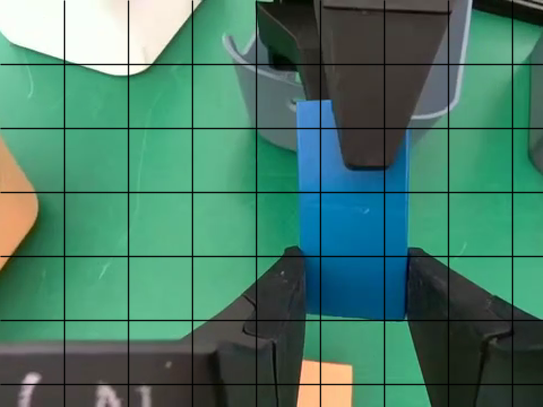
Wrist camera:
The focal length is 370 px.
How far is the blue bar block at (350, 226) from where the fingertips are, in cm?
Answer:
1.8 centimetres
